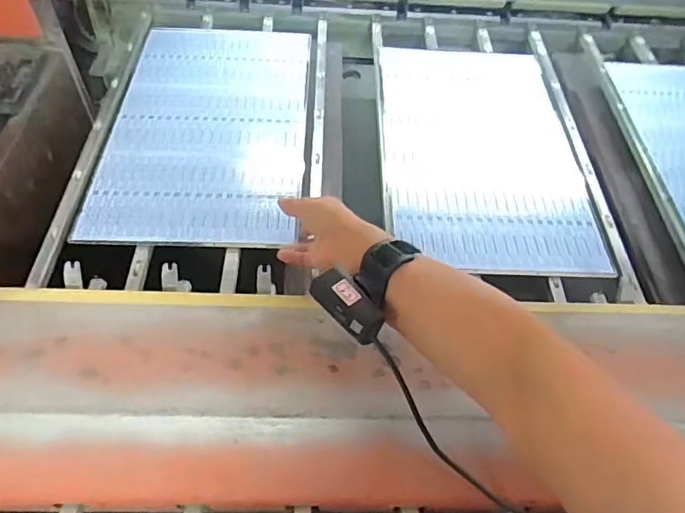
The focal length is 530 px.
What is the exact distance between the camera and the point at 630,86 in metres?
0.879

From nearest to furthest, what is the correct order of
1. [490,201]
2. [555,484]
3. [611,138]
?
[555,484] → [490,201] → [611,138]

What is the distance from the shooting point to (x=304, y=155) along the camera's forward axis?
756mm

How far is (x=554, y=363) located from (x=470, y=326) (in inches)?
2.43

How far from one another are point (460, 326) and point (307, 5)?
79.4 cm

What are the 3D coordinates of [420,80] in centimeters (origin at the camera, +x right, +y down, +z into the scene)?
(13.0, -29.2, 87.5)

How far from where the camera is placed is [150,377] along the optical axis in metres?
0.489

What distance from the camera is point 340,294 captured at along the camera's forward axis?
45.2cm

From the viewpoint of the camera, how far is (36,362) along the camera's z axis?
1.600 feet

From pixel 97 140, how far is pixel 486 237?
21.88 inches

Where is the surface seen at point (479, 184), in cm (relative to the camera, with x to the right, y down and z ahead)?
(19.2, -10.1, 73.5)

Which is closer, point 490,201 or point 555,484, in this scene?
point 555,484

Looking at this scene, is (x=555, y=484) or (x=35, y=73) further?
(x=35, y=73)

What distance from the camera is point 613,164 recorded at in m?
0.835

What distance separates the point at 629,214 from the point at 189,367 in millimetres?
660

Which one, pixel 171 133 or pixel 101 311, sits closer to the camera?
pixel 101 311

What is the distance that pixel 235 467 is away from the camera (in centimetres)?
46.7

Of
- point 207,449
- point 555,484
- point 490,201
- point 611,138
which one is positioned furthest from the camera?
point 611,138

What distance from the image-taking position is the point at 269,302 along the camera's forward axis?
544 millimetres

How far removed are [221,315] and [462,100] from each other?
55.6 cm

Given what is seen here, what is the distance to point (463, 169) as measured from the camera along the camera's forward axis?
2.459 ft

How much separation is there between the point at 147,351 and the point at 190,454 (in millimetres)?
106

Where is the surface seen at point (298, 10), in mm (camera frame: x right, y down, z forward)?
(-82, -459, 980)
